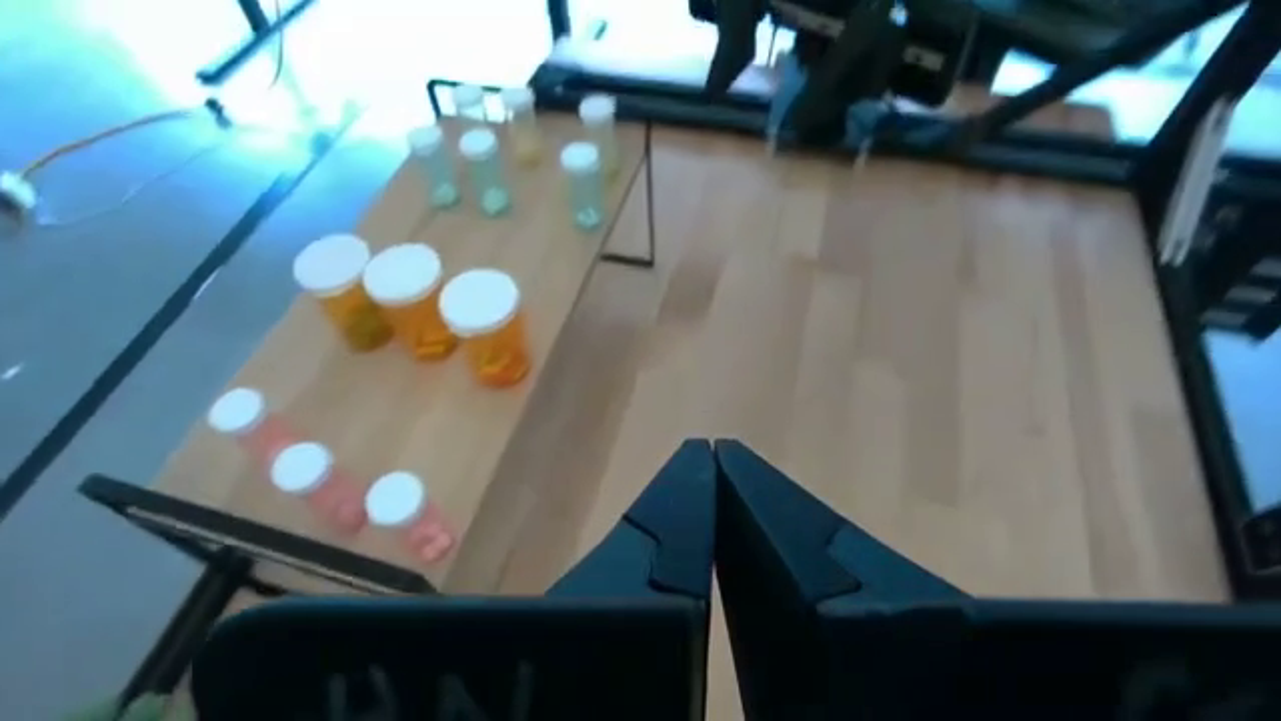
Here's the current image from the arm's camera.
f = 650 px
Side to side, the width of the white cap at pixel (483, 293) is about 45 mm.
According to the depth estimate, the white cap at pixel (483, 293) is 373 mm from the camera.
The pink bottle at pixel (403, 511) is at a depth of 299 mm.
